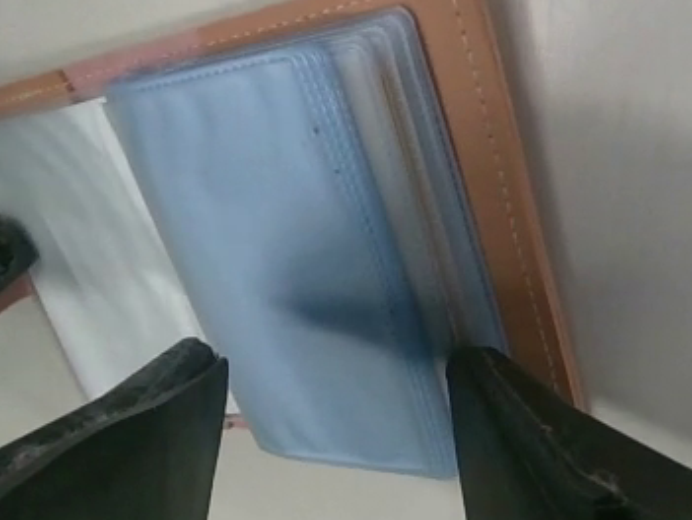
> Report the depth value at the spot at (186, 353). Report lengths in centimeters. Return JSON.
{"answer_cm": 13.1}
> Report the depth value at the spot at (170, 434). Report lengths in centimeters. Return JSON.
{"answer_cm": 10.4}
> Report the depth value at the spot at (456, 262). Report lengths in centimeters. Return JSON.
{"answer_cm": 14.0}
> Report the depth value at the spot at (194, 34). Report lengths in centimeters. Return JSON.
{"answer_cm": 15.7}
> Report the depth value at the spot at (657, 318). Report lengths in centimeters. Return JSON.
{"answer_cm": 13.3}
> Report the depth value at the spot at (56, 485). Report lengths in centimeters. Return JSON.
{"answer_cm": 7.7}
